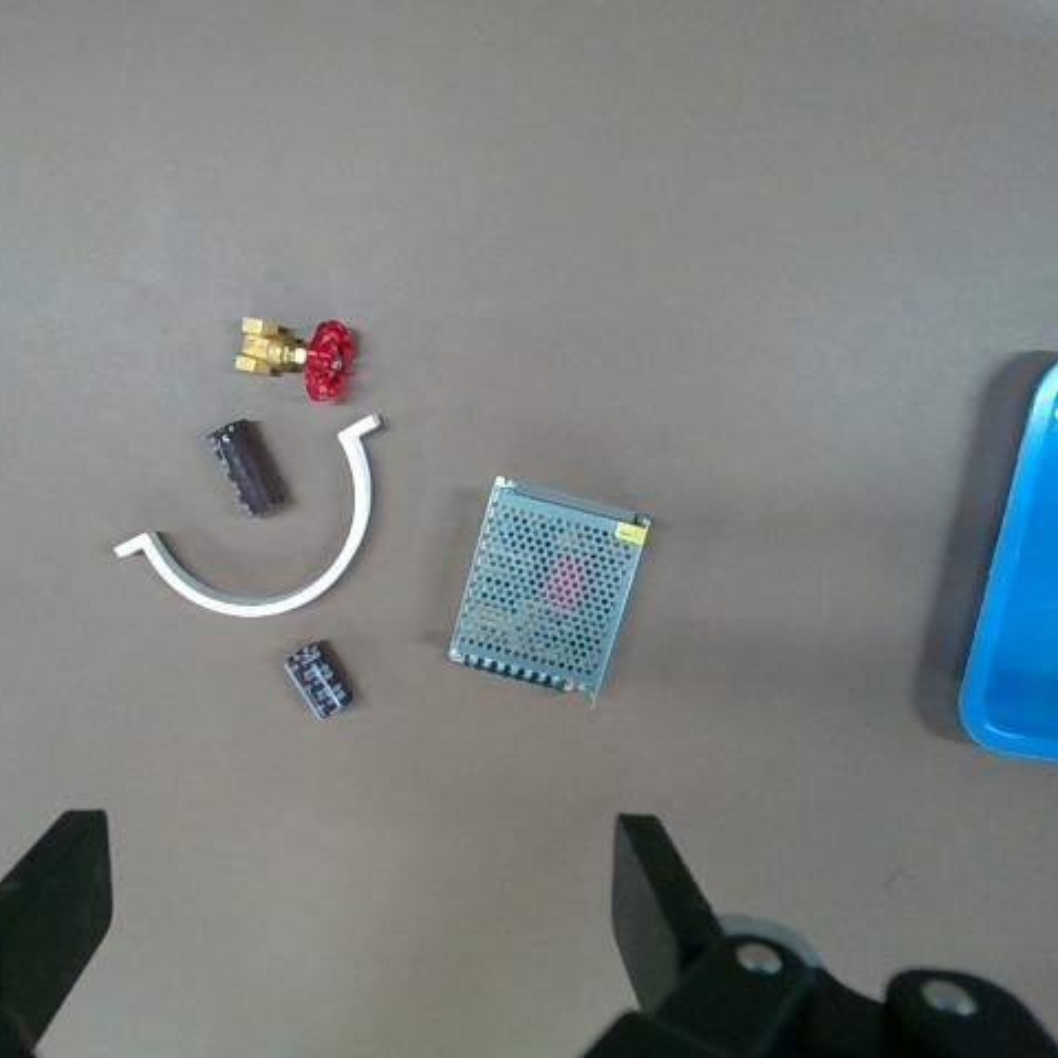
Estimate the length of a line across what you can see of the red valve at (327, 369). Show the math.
Physical span ≈ 4.9 cm
Edges: (323, 399), (335, 320)
Span in the image = √((335 - 323)² + (399 - 320)²) = 80 px
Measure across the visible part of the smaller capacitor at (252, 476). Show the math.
Physical span ≈ 6.2 cm
Edges: (227, 424), (269, 509)
Span in the image = √((269 - 227)² + (509 - 424)²) = 95 px
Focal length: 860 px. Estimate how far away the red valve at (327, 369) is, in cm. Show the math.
Distance = focal length · physical span / span in the image = 860 · 4.9 / 80 = 52.7 cm
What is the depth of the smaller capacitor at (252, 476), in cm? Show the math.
Distance = focal length · physical span / span in the image = 860 · 6.2 / 95 = 56.1 cm
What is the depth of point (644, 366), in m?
0.559
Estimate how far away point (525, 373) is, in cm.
56.4
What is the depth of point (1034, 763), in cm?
58.6
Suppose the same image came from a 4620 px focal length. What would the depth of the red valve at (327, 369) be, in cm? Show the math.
Distance = focal length · physical span / span in the image = 4620 · 4.9 / 80 = 283.0 cm
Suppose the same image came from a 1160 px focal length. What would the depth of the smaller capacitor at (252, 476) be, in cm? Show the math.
Distance = focal length · physical span / span in the image = 1160 · 6.2 / 95 = 75.7 cm
